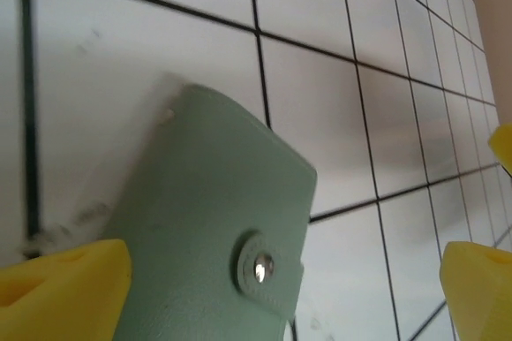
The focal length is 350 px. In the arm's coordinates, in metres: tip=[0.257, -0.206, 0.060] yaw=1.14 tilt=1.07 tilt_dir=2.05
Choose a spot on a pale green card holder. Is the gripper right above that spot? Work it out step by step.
Pale green card holder: at (218, 194)
Spot straight below the gripper: (207, 254)
Gap right in the image: about 0.002 m
Gap up in the image: about 0.020 m
Image right, in the arm's axes = (cos(yaw), sin(yaw)) = (cos(1.14), sin(1.14)) = (0.418, 0.909)
Image up, in the arm's axes = (-sin(yaw), cos(yaw)) = (-0.909, 0.418)
Move = gap right * image right + gap up * image up = 0.002 * (0.418, 0.909) + 0.020 * (-0.909, 0.418) = (-0.017, 0.010) m
Target = tip + move = (0.257, -0.206) + (-0.017, 0.010) = (0.240, -0.196) m
Distance to move = sqrt((-0.017)^2 + 0.010^2) = 0.01972 m
Lined up (within 0.02 m)? 0.01972 < 0.02, so yes
